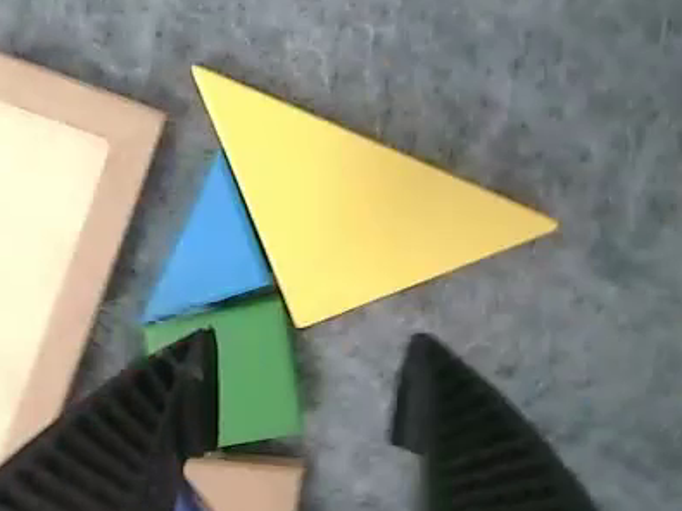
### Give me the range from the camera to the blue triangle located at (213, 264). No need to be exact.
Roughly 184 millimeters

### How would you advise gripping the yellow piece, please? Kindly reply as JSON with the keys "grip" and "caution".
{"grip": "close gently on its edges, away from the pointed corners", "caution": "avoid knocking the pieces beside it"}

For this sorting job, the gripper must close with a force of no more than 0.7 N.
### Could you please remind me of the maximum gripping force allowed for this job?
0.7 N

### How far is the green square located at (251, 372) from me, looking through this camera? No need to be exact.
Roughly 193 millimeters

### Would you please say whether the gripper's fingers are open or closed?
The gripper's fingers are open, with a gap between them.

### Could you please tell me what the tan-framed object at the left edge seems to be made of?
Wood, by the look of it

